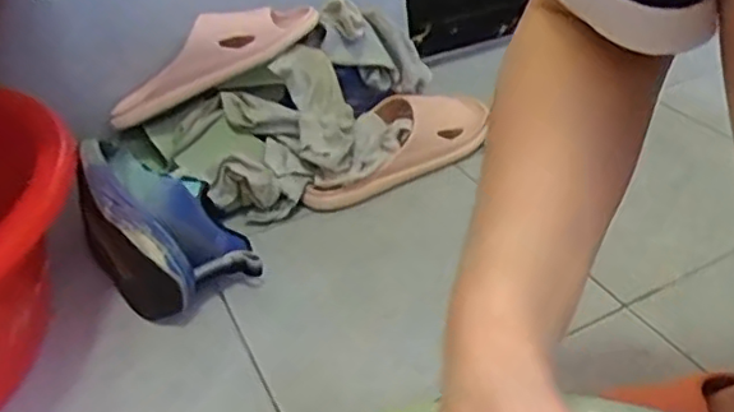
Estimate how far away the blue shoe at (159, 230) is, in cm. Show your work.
Edges: (81, 141), (195, 294)
Actual size across the view: about 18.3 cm
Apparent size = sqrt((195 - 81)^2 + (294 - 141)^2) = 191 px
Focal length: about 730 px
Depth = focal length * actual size / apparent size = 730 * 18.3 / 191 = 69.9 cm
